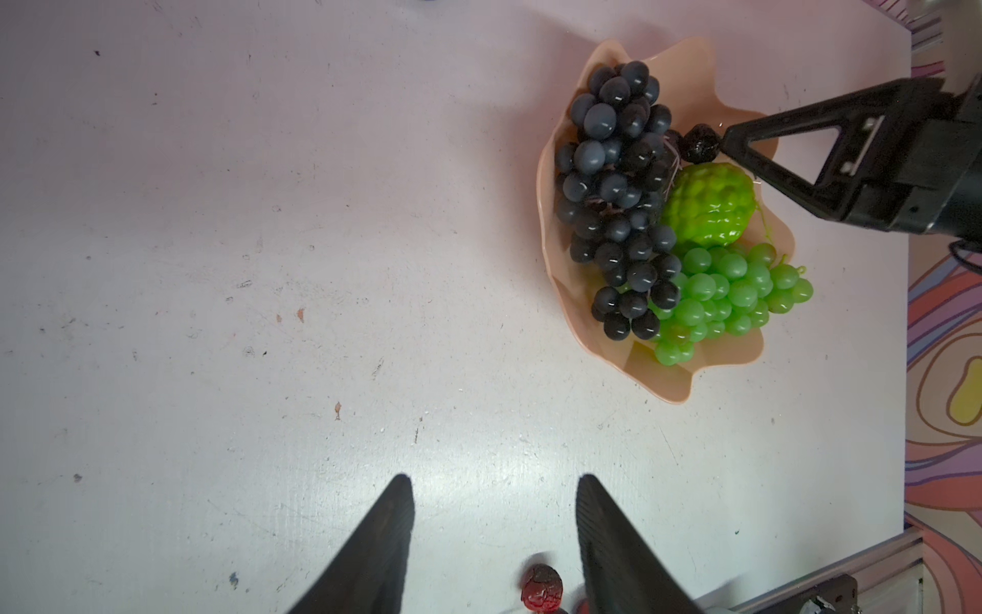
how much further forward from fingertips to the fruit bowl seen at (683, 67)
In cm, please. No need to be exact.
Looks like 25 centimeters.
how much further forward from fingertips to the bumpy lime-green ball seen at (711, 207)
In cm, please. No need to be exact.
Looks like 19 centimeters.
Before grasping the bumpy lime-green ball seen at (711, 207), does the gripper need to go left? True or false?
False.
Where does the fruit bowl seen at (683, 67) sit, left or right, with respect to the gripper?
Hmm, right.
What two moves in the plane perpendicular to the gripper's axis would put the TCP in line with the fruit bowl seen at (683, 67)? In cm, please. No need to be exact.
Go 15 centimeters right and 12 centimeters up.
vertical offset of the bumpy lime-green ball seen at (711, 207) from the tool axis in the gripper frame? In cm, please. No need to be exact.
Move 3 centimeters up.
